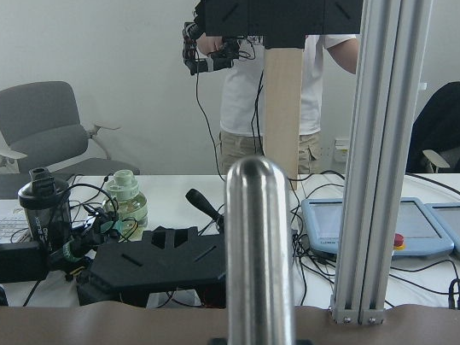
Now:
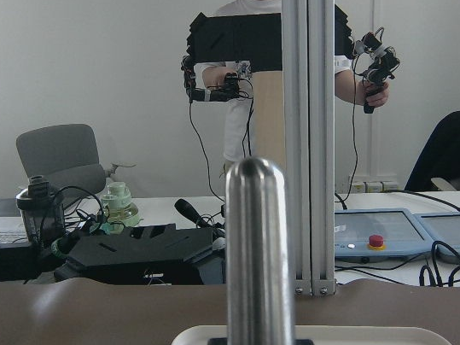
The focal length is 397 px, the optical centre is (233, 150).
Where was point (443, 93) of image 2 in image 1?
[434, 59]
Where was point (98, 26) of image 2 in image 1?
out of view
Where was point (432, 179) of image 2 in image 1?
[424, 151]
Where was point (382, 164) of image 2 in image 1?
hidden
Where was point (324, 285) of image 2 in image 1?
[373, 315]
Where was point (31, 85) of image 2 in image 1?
[1, 37]
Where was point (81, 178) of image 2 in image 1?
[63, 140]
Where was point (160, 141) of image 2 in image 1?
[144, 100]
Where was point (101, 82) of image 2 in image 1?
[79, 36]
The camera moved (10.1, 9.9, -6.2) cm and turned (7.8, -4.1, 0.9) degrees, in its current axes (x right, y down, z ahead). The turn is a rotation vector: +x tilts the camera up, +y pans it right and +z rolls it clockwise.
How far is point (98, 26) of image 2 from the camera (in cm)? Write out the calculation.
In image 1: out of view, so can't triangulate
Estimated depth ≈ 242.8 cm
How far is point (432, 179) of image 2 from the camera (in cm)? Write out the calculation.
In image 1: (424, 151)
Lens distortion: small
Corrected for the turn = (424, 151) rotated by (-7.8, 4.1, -0.9) degrees = (463, 203)
Parallax in x = 463 - 432 = 31 px
Pixels from centre = 463 - 233 = 230 px
Depth = (focal length * move right - pixels from centre * move ahead) / parallax = (397 * 10.1 - 230 * (-6.2)) / 31 = (4009.7 - (-1426)) / 31 = 5435.7 / 31 = 175.3 cm
